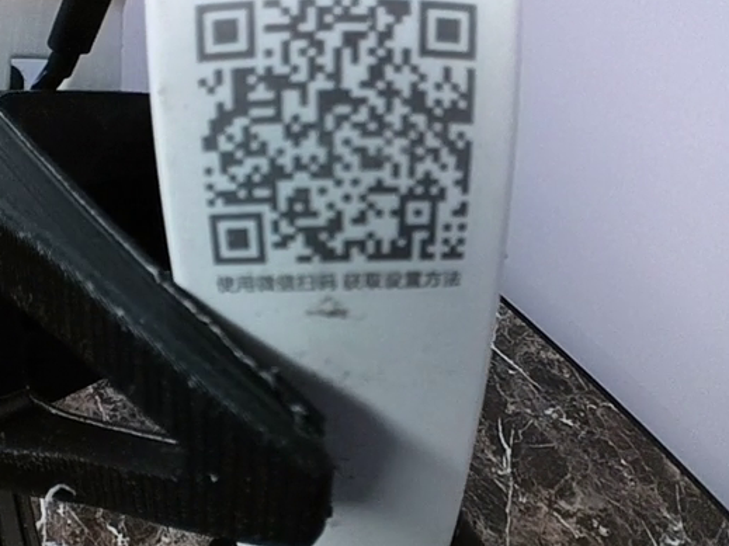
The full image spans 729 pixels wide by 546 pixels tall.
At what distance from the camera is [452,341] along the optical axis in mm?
55

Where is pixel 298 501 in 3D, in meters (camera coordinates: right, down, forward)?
(-0.007, 0.026, 0.050)

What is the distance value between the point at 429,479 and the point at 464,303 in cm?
2.7

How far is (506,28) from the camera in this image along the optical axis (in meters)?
0.043

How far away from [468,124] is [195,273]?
32 mm

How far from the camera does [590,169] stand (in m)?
0.590

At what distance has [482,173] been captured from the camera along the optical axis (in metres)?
0.049

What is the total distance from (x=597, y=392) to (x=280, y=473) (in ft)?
2.233

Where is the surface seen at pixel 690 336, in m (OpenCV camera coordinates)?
(0.418, 0.079, 0.517)

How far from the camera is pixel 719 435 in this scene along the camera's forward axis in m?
0.496

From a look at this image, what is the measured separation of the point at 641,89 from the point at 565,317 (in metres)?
0.351

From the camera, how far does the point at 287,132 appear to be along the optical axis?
45mm

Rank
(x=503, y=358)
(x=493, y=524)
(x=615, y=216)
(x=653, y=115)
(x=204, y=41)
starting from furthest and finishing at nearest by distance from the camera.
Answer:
(x=503, y=358) > (x=615, y=216) > (x=653, y=115) > (x=493, y=524) > (x=204, y=41)

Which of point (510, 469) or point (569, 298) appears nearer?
point (510, 469)

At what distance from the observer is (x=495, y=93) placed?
0.151ft

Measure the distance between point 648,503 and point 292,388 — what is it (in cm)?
62.2

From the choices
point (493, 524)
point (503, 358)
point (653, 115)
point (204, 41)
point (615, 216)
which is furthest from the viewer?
point (503, 358)

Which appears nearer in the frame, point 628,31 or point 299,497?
point 299,497

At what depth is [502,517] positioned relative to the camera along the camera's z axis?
462 mm

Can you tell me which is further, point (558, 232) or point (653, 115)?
point (558, 232)

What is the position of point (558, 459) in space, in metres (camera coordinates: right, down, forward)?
(0.239, 0.227, 0.527)

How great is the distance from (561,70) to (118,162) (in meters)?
0.634

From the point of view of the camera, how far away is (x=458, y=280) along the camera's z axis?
0.173 ft
